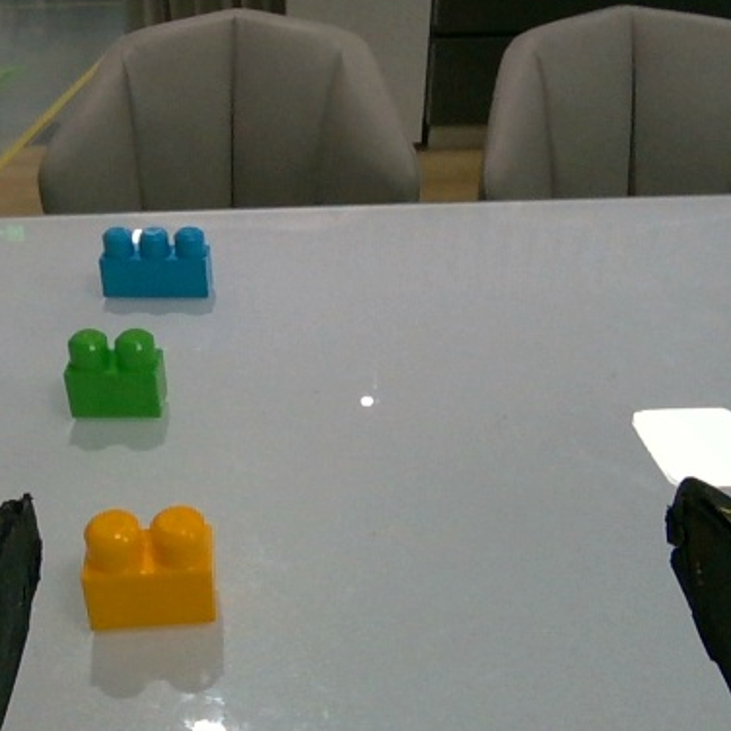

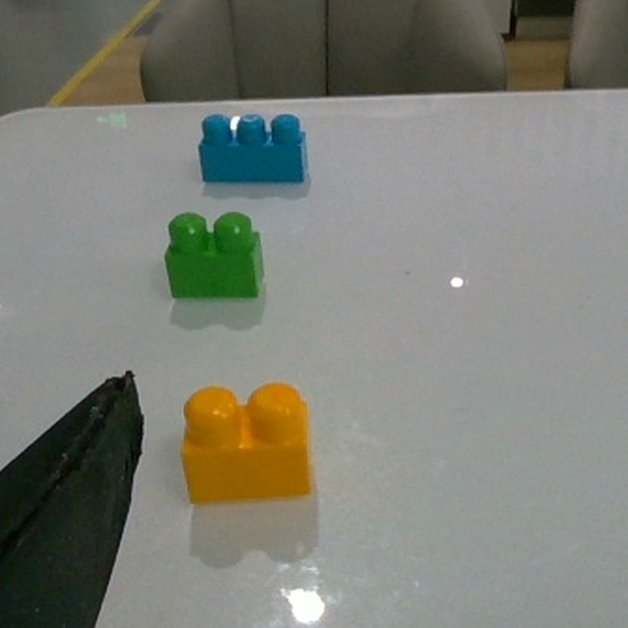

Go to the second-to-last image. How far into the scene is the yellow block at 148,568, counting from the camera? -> 37.4 centimeters.
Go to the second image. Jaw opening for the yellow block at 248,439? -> 6.4 centimeters.
